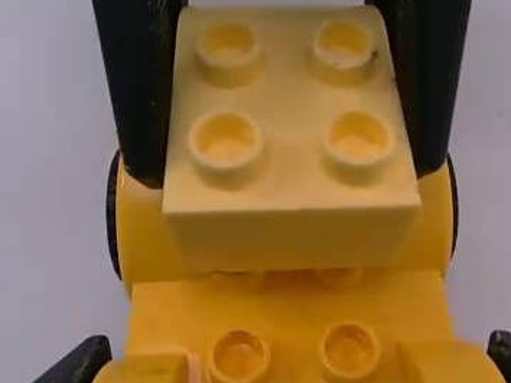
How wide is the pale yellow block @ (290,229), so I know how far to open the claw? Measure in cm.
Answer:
About 3.2 cm, judging by the image.
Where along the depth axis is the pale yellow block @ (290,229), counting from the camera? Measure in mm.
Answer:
Estimated at 74 mm.
